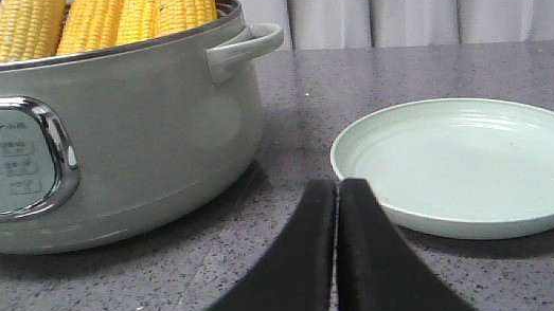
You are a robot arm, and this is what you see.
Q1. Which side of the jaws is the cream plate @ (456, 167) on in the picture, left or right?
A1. Right.

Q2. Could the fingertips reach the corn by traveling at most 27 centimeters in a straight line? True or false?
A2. False.

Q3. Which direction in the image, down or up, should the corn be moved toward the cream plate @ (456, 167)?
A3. Down.

